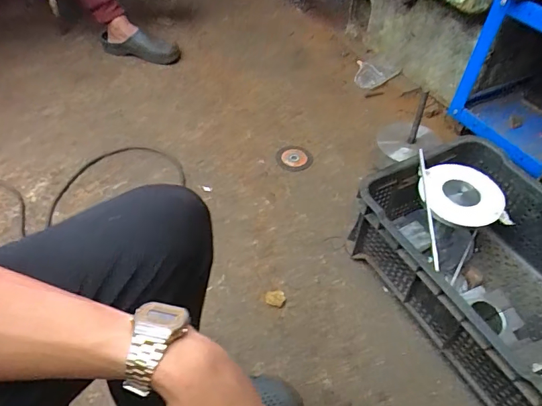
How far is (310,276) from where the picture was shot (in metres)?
0.924

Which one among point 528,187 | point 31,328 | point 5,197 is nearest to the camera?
point 31,328

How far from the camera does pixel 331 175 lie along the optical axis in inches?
44.08

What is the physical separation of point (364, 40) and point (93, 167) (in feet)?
3.556

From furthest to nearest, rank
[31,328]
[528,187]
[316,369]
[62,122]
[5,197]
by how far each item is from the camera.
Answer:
[62,122]
[5,197]
[528,187]
[316,369]
[31,328]

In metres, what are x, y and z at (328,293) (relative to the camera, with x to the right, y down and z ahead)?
(0.120, 0.191, 0.897)

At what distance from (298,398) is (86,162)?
79.6 cm

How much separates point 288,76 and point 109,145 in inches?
24.24

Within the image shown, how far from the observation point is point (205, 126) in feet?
3.999

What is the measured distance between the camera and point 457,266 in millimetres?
908

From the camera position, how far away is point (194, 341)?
0.941ft

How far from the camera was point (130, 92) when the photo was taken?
4.523 feet

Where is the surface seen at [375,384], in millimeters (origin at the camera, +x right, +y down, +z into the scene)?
(188, 328, 769)

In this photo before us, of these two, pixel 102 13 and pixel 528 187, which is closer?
pixel 528 187

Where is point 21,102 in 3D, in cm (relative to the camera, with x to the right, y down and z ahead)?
(-75.8, -30.4, 130.5)

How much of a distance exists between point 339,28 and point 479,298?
1.208 meters

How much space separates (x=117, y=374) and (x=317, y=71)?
4.488ft

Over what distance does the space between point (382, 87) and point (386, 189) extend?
2.165ft

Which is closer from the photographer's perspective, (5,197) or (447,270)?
(447,270)

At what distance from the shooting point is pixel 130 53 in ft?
4.582

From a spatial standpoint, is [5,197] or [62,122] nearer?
[5,197]

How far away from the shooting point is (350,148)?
118.6cm

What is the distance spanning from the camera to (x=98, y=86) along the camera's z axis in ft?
4.591
